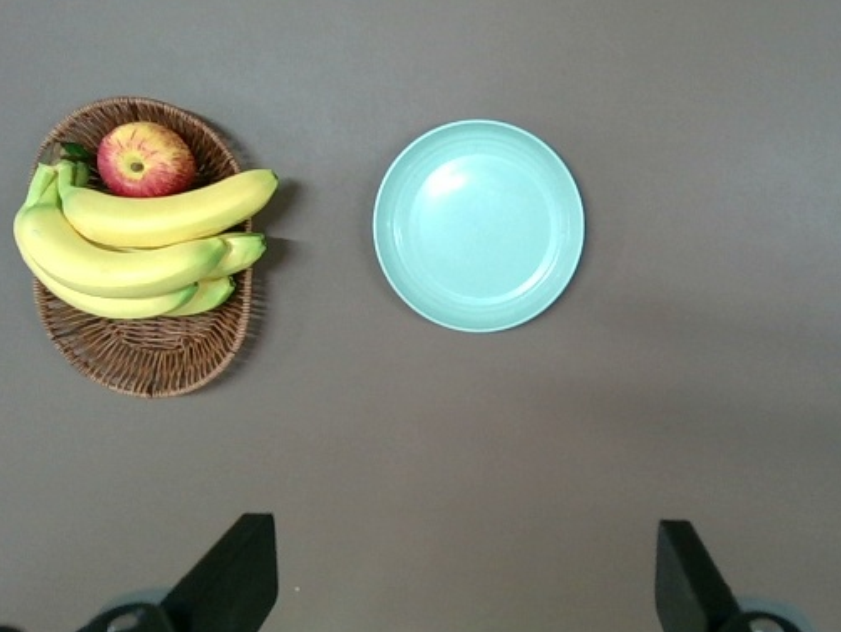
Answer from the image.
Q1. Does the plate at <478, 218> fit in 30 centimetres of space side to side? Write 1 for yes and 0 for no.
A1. 1

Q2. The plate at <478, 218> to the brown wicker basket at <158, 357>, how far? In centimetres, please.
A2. 35.0 centimetres

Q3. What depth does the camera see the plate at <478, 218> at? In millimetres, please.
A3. 632 millimetres

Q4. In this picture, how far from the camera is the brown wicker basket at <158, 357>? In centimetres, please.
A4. 64.8 centimetres

